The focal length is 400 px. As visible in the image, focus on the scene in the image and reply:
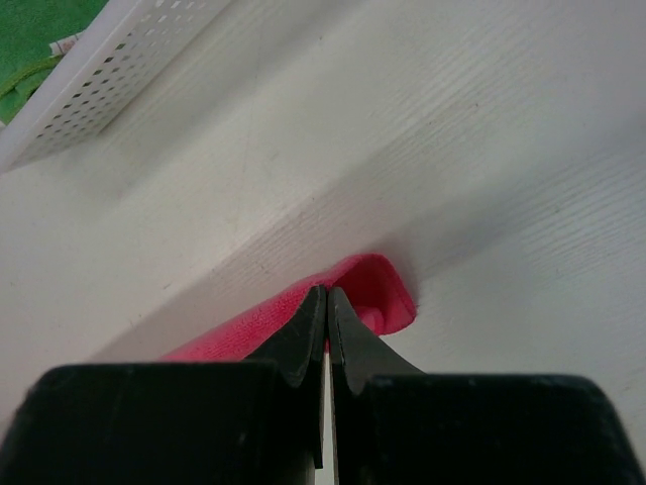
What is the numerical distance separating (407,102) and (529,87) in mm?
63

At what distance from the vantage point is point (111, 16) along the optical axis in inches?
6.15

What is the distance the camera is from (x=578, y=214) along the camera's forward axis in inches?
8.20

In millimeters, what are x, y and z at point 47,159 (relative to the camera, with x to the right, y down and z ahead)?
(-245, -78, 340)

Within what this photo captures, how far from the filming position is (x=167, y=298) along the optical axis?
0.330m

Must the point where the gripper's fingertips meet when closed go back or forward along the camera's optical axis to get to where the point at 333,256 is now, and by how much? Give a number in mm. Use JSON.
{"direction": "forward", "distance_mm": 116}

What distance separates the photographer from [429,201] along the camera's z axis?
0.234 metres

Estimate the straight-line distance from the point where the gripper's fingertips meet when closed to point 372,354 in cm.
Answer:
6.4

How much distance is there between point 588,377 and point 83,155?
1.302 ft

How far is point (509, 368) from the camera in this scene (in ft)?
0.799

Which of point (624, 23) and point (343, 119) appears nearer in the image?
point (624, 23)

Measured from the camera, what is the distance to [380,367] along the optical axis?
0.078 meters

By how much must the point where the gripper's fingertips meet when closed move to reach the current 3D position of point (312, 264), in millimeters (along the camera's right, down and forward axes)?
(-11, -7, 123)

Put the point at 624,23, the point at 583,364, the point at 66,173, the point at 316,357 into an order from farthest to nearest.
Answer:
the point at 66,173 → the point at 583,364 → the point at 624,23 → the point at 316,357

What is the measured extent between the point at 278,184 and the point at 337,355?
0.195m

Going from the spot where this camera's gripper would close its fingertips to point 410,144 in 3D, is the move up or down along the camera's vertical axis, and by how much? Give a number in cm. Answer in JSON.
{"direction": "up", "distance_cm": 7.8}

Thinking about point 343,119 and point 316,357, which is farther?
point 343,119

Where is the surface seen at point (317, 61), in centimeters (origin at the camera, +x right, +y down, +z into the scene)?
(-0.8, -11.2, 23.5)

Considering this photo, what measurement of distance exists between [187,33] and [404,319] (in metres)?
0.221

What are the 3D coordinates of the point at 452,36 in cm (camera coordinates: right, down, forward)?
(6.4, -11.1, 20.7)

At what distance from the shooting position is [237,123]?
265 mm

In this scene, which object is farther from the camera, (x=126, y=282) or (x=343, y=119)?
(x=126, y=282)

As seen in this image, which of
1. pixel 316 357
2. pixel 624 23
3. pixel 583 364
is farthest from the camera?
pixel 583 364

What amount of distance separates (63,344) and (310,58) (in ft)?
1.223

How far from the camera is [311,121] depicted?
246 mm

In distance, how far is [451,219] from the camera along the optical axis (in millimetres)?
232

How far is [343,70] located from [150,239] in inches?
7.96
